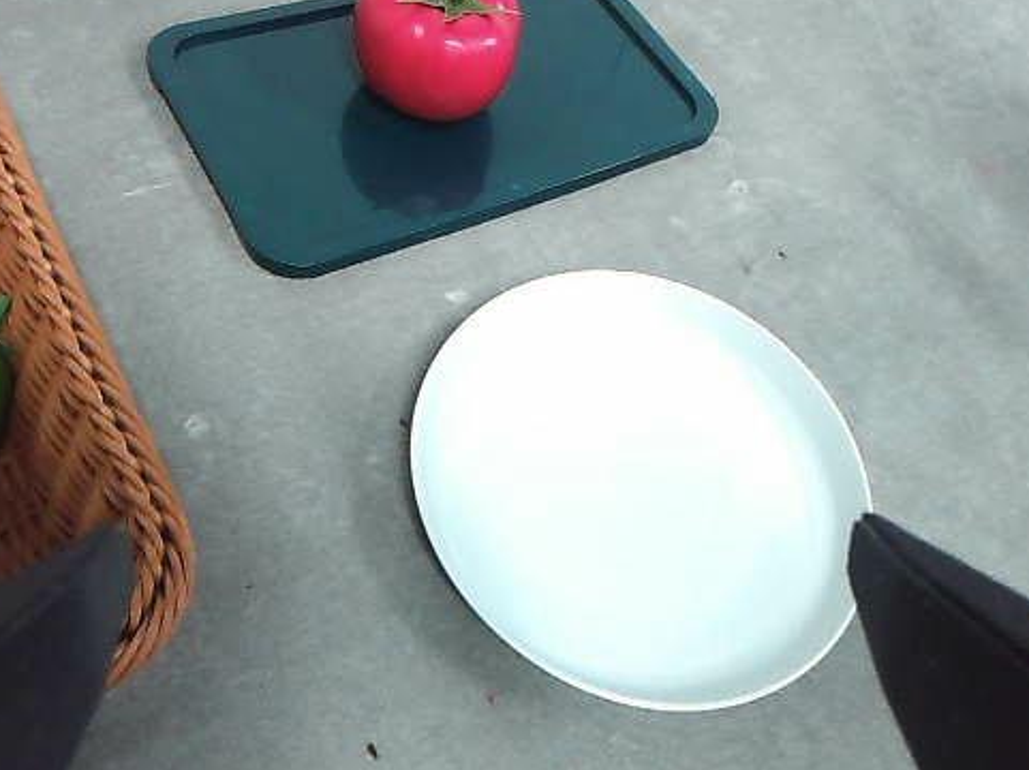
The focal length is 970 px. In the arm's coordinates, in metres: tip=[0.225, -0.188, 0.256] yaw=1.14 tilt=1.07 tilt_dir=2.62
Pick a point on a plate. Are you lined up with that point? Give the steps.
Plate: at (642, 488)
Where the gripper would land, going straight down: below the image
Gap right in the image: about 0.095 m
Gap up in the image: about 0.141 m
Image right, in the arm's axes = (cos(yaw), sin(yaw)) = (cos(1.14), sin(1.14)) = (0.418, 0.909)
Image up, in the arm's axes = (-sin(yaw), cos(yaw)) = (-0.909, 0.418)
Move = gap right * image right + gap up * image up = 0.095 * (0.418, 0.909) + 0.141 * (-0.909, 0.418) = (-0.088, 0.145) m
Target = tip + move = (0.225, -0.188) + (-0.088, 0.145) = (0.137, -0.043) m
Distance to move = sqrt((-0.088)^2 + 0.145^2) = 0.170 m
Lined up (within 0.02 m)? 0.170 >= 0.02, so no
